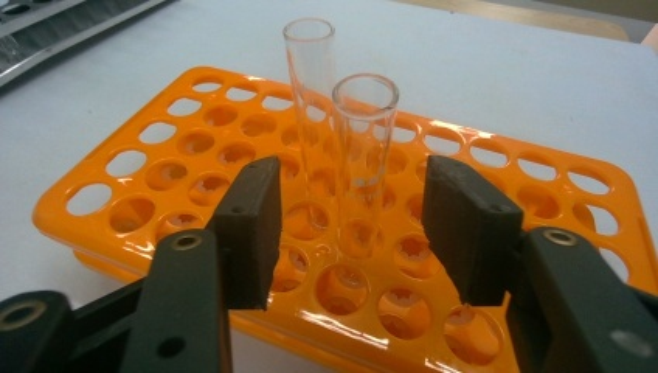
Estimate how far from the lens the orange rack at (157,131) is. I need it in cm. 17.4 cm
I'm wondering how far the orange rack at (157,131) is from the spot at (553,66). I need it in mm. 331 mm
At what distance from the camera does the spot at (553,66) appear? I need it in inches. 12.0 in
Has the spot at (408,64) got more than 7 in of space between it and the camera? yes
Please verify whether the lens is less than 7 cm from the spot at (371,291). no
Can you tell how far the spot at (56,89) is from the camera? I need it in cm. 26.6 cm
